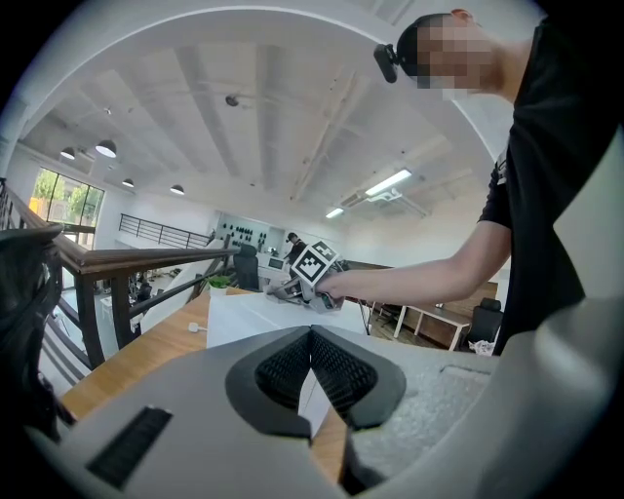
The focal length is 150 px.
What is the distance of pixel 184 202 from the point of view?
15.597 feet

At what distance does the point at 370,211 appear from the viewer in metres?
4.763

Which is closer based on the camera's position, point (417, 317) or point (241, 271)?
point (241, 271)

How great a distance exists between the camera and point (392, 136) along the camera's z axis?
2049mm

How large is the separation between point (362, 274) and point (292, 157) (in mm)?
4183

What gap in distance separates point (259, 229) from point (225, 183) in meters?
2.395

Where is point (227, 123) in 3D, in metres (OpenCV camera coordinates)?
(-1.997, -2.999, 2.536)

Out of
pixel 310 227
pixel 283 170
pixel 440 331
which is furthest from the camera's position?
pixel 310 227

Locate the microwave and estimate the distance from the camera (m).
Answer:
(276,263), 2.785 m

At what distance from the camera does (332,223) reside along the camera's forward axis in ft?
19.595

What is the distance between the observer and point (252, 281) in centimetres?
194.3

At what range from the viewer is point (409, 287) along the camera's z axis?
25.3 centimetres

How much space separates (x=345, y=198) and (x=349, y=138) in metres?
1.760

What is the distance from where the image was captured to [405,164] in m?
2.374

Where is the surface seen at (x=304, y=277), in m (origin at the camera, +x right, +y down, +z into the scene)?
(-0.017, 0.057, 0.308)

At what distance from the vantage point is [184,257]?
70.2 centimetres

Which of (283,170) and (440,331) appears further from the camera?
(283,170)

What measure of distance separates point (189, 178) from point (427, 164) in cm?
777.6
